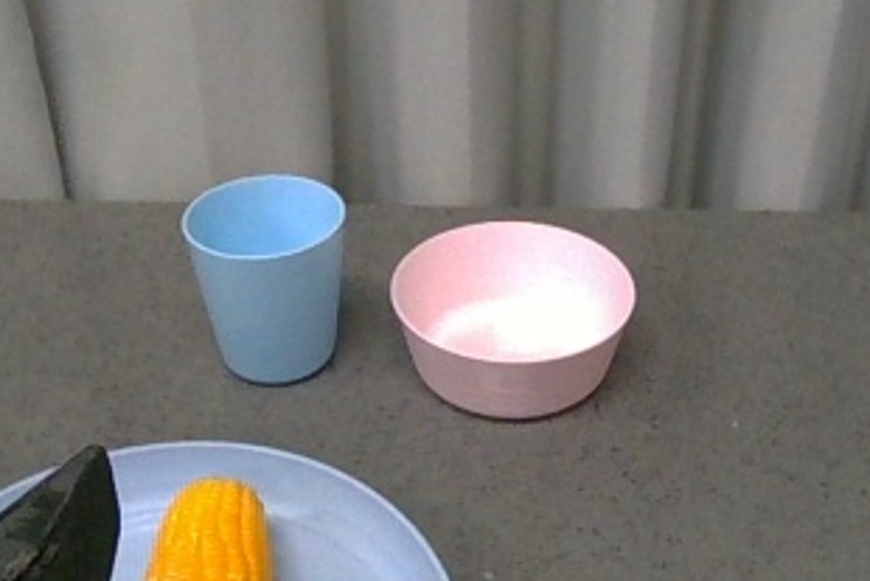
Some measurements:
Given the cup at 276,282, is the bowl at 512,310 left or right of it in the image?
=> Right
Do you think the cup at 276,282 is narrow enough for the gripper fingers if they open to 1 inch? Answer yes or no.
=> No
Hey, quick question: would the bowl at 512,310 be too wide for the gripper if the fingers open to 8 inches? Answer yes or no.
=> No
